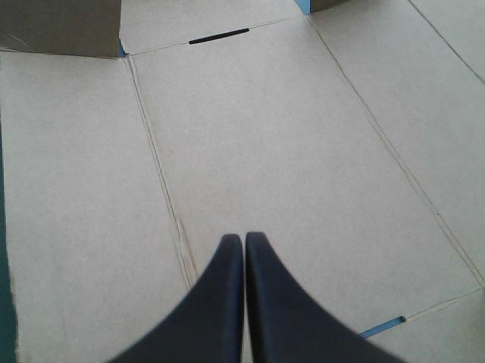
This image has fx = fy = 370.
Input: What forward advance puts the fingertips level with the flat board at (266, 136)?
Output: 0.258 m.
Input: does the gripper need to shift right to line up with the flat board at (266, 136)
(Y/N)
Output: Y.
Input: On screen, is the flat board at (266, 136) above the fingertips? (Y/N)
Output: Y.
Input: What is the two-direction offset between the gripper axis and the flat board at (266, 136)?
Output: 0.027 m to the right, then 0.036 m down.
